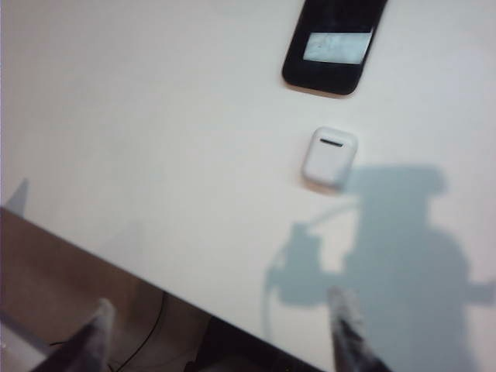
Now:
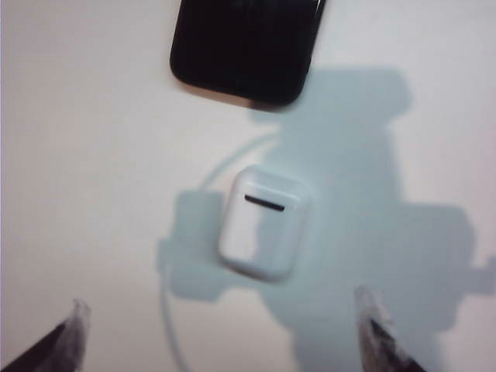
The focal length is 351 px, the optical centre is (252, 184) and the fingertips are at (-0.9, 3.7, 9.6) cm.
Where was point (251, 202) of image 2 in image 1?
[323, 142]
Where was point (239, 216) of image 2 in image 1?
[316, 149]
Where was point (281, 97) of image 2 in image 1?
[344, 91]
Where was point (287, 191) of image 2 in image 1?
[344, 138]
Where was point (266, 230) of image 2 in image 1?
[332, 156]
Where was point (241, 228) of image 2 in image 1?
[317, 156]
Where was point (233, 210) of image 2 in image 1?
[313, 147]
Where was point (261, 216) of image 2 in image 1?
[329, 149]
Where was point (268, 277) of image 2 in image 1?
[330, 186]
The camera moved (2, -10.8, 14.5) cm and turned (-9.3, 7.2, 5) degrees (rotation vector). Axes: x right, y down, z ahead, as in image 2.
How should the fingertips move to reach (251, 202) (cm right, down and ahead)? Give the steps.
Same point in image 1: (323, 142)
Lens distortion: small
Corrected for the turn = (323, 142) rotated by (9.3, -7.2, -5) degrees = (273, 79)
Shift in y = 79 − 202 = -123 px
Pixels from centre = 79 − 184 = -105 px
Depth = (focal length × move down − pixels from centre × move ahead) ÷ shift = (351 × (-10.8) − (-105) × 14.5) ÷ (-123) = (-3790.8 − (-1522.5)) ÷ (-123) = -2268.3 ÷ (-123) = 18.4 cm
Right of the camera = (x − centre x) × depth ÷ focal length = (251 − 252) × 18.4 ÷ 351 = -0.1 cm
Down from the camera = (y − centre y) × depth ÷ focal length = (202 − 184) × 18.4 ÷ 351 = 0.9 cm
Offset = (right, down, depth) − fingertips = (-0.1, 0.9, 18.4) − (-0.9, 3.7, 9.6) = (0.8, -2.8, 8.8) cm
Between the fingers? no
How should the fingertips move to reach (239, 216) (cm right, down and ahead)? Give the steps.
Same point in image 1: (316, 149)
Lens distortion: small
Corrected for the turn = (316, 149) rotated by (9.3, -7.2, -5) degrees = (267, 87)
Shift in y = 87 − 216 = -129 px
Pixels from centre = 87 − 184 = -97 px
Depth = (focal length × move down − pixels from centre × move ahead) ÷ shift = (351 × (-10.8) − (-97) × 14.5) ÷ (-129) = (-3790.8 − (-1406.5)) ÷ (-129) = -2384.3 ÷ (-129) = 18.5 cm
Right of the camera = (x − centre x) × depth ÷ focal length = (239 − 252) × 18.5 ÷ 351 = -0.7 cm
Down from the camera = (y − centre y) × depth ÷ focal length = (216 − 184) × 18.5 ÷ 351 = 1.7 cm
Offset = (right, down, depth) − fingertips = (-0.7, 1.7, 18.5) − (-0.9, 3.7, 9.6) = (0.2, -2.0, 8.9) cm
Between the fingers? no
